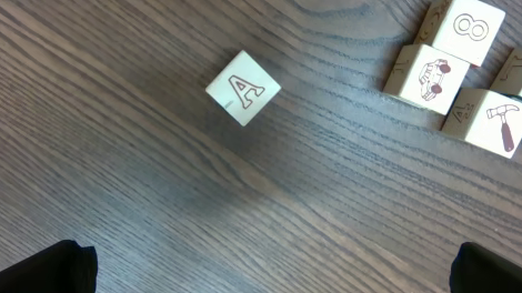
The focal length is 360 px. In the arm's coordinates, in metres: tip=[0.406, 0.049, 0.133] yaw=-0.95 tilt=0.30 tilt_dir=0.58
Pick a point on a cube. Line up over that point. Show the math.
Cube: at (244, 88)
Spot straight below the gripper: (256, 156)
Gap right in the picture ~ -0.007 m
Gap up in the picture ~ 0.044 m
Picture right, in the arm's axes = (cos(yaw), sin(yaw)) = (cos(-0.95), sin(-0.95)) = (0.582, -0.813)
Picture up, in the arm's axes = (-sin(yaw), cos(yaw)) = (0.813, 0.582)
Move = gap right * picture right + gap up * picture up = -0.007 * (0.582, -0.813) + 0.044 * (0.813, 0.582) = (0.032, 0.031) m
New position = tip + move = (0.406, 0.049) + (0.032, 0.031) = (0.438, 0.080) m
Distance to move = sqrt(0.032**2 + 0.031**2) = 0.045 m
Already lined up (within 0.02 m)? 0.045 >= 0.02, so no
